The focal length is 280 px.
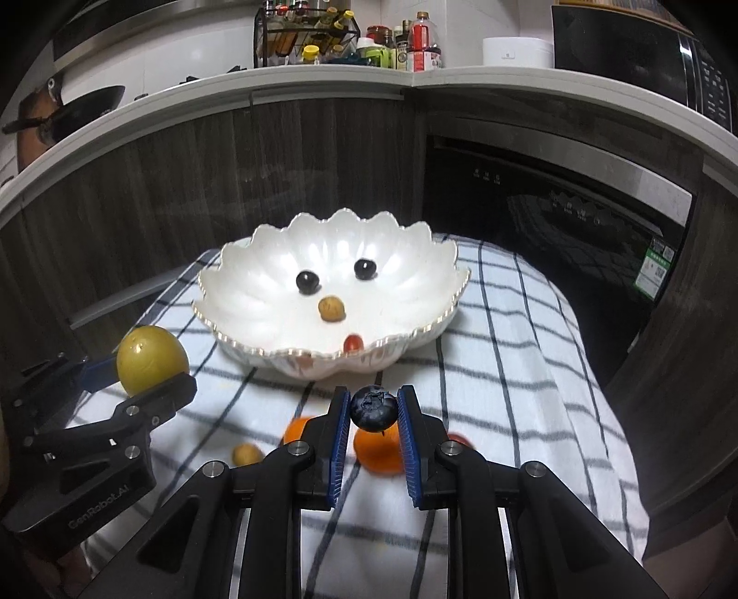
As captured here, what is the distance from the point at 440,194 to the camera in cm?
63.6

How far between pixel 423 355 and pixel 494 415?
3.57 inches

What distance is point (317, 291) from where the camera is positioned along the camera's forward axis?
1.134ft

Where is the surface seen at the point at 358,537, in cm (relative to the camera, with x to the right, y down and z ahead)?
(-0.9, 14.0, 14.1)

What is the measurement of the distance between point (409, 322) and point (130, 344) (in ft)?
0.82

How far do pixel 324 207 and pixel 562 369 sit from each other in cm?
58.6

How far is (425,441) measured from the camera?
0.08 m

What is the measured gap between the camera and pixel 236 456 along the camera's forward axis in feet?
0.55

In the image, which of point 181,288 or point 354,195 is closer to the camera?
point 181,288

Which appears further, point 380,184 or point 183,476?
point 380,184

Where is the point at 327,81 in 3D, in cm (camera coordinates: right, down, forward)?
(-9.6, -49.0, 43.5)

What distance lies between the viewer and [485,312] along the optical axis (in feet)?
1.03

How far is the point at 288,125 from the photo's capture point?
1.542 ft

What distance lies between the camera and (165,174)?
396mm

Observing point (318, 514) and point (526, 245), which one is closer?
point (318, 514)

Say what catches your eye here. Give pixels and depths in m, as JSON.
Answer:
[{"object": "bowl", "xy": [258, 286], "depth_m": 0.340}, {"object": "blueberry", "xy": [373, 407], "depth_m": 0.109}]

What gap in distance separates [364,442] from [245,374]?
14.4 centimetres

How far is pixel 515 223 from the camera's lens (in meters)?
0.48
